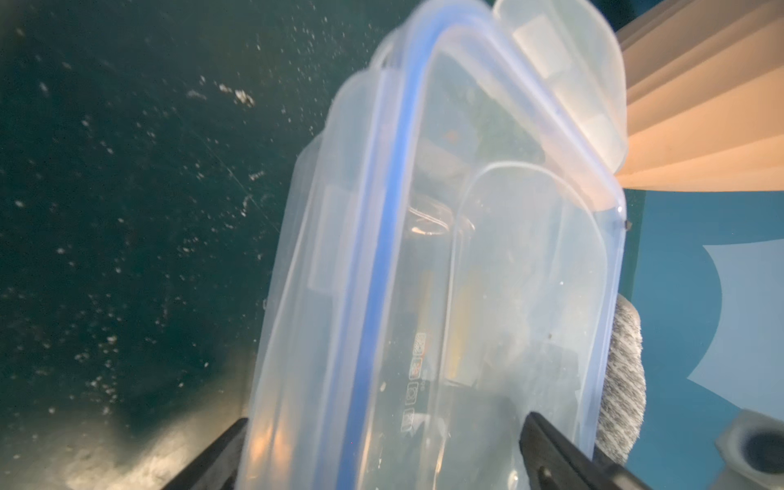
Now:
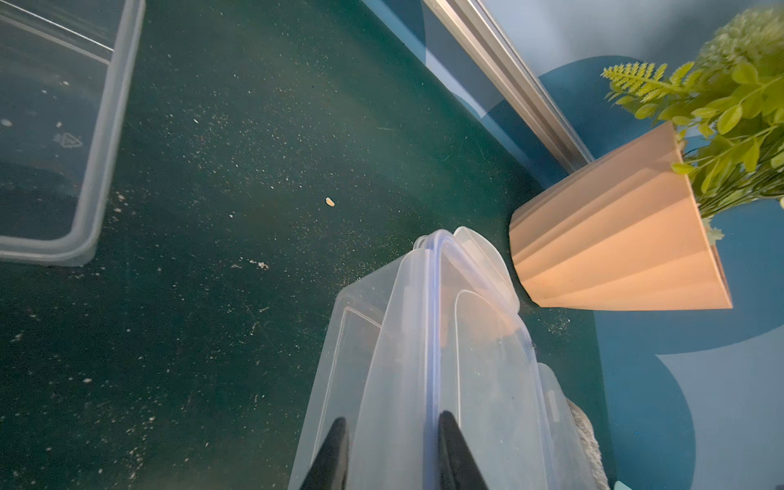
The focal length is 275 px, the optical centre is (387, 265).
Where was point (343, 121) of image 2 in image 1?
out of view
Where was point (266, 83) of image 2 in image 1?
out of view
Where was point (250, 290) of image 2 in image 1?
[230, 142]
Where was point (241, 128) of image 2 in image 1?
out of view
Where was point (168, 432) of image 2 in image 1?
[145, 353]
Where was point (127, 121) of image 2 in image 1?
out of view
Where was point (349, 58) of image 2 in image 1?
out of view
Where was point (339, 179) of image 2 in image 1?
out of view
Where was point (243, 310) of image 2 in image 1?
[224, 175]
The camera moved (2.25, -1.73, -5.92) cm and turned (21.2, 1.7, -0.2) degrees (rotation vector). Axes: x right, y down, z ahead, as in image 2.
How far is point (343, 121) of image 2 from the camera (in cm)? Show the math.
In image 1: out of view, so can't triangulate
Depth ≈ 23.0 cm
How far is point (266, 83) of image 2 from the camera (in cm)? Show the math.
In image 1: out of view, so can't triangulate
Depth ≈ 19.5 cm
